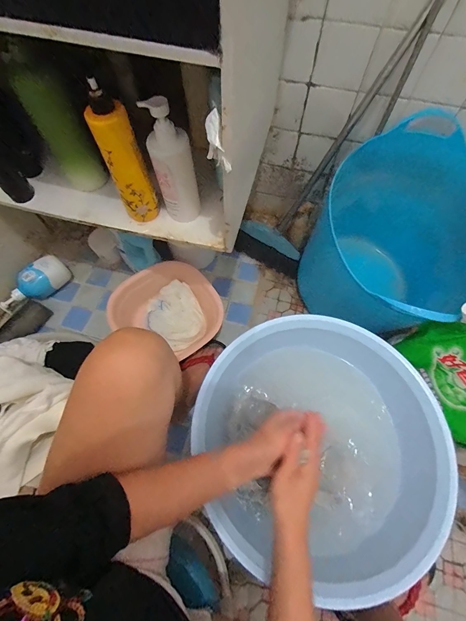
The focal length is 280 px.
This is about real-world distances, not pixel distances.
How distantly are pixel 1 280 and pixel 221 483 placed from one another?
36.99 inches

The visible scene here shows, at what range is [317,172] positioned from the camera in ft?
2.35

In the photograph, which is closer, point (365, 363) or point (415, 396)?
point (415, 396)

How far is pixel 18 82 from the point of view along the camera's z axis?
411 millimetres

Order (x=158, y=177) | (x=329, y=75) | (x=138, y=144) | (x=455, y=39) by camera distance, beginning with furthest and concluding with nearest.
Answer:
(x=329, y=75) > (x=455, y=39) > (x=158, y=177) > (x=138, y=144)

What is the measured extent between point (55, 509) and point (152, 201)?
1.877ft

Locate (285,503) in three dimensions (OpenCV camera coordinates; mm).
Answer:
(64, 234, 342)

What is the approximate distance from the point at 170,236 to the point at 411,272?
66.3cm

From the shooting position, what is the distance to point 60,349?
624 millimetres

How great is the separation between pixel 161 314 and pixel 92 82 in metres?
0.55

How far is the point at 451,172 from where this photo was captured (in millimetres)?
685

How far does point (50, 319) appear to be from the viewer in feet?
2.71

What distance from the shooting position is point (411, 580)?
36.2 centimetres

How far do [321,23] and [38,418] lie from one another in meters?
0.92

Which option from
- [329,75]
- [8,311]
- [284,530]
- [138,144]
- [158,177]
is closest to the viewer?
[284,530]

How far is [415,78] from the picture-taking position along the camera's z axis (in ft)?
1.96

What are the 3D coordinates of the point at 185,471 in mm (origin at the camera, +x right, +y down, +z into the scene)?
(-58, 199, 348)

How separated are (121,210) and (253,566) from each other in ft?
2.00

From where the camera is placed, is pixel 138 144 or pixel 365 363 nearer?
pixel 138 144

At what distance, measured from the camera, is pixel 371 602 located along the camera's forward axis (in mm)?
349

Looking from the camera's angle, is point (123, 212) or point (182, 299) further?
point (182, 299)

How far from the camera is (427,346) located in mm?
552

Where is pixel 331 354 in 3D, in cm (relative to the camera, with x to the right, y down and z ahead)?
(19.6, 8.7, 56.3)
